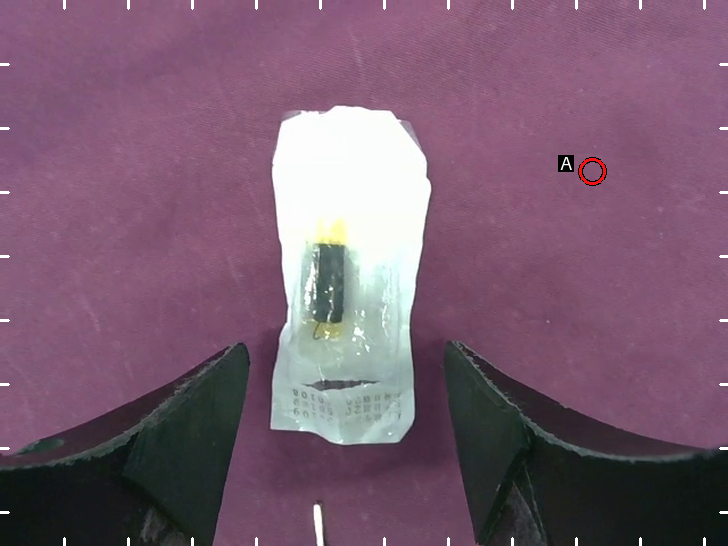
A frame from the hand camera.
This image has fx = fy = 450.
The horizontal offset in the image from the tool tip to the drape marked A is 8cm to the right.
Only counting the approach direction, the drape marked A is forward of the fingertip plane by 5cm.
